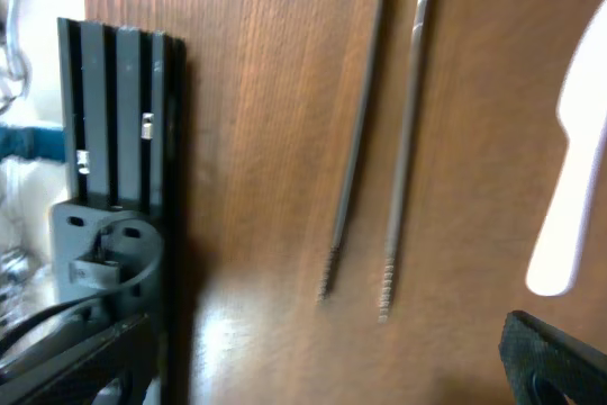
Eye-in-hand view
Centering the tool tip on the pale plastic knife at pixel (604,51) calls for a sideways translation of 139 millimetres to the right.
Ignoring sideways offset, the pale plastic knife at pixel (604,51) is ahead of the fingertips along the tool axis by 129 millimetres.
